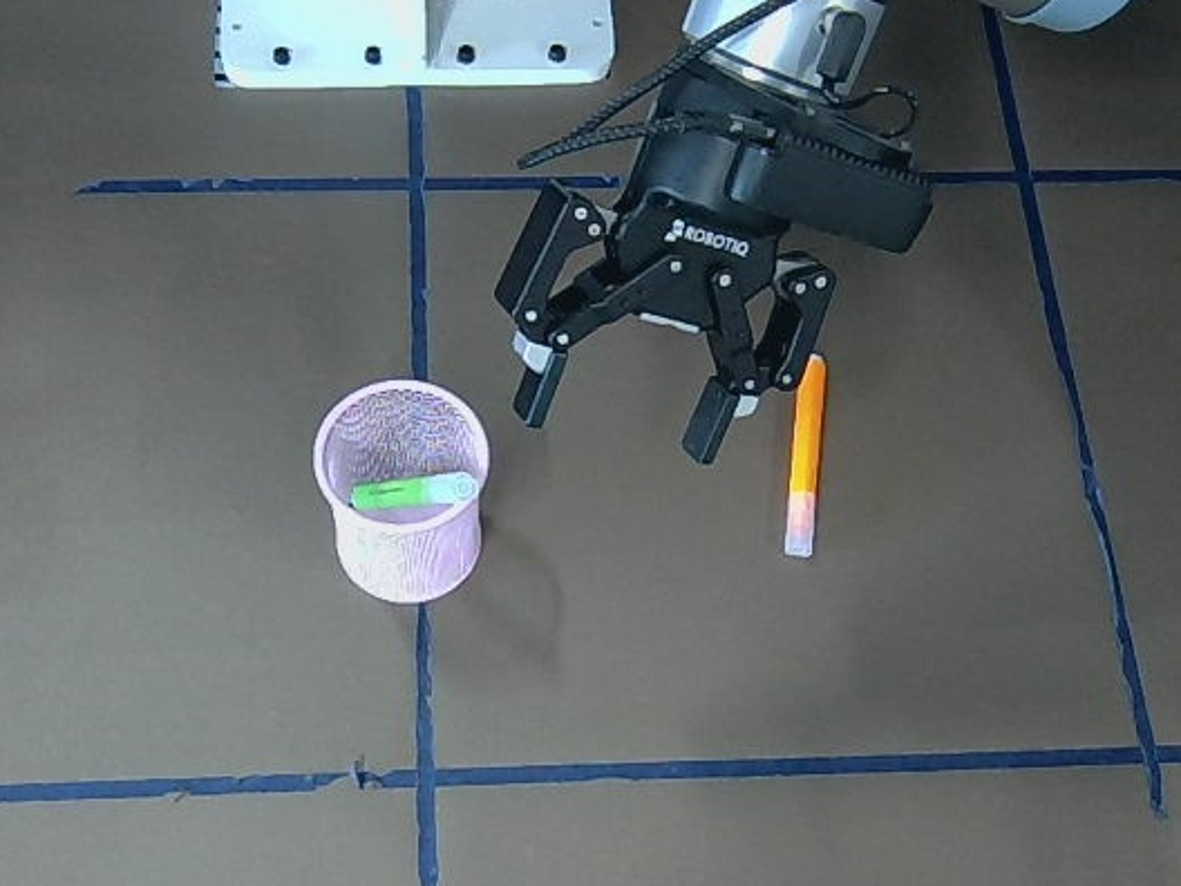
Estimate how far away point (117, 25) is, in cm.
103.2
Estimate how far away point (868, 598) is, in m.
0.888
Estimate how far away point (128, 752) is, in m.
0.834
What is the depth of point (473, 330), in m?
0.950
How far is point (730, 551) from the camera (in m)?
0.897
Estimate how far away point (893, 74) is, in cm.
105.8
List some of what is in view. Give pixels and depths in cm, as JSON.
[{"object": "pink mesh pen holder", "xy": [399, 459], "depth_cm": 89.6}]
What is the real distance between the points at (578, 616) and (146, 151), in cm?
42.5
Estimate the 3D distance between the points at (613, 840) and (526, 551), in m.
0.177
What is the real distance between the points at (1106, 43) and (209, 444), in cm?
67.4
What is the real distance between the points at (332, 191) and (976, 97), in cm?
44.3
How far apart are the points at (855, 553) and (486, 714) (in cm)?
23.9
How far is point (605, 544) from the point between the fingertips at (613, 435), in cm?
18.2
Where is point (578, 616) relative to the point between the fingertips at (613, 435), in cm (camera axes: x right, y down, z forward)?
-1.2, 8.6, 16.4
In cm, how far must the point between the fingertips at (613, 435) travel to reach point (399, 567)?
18.6
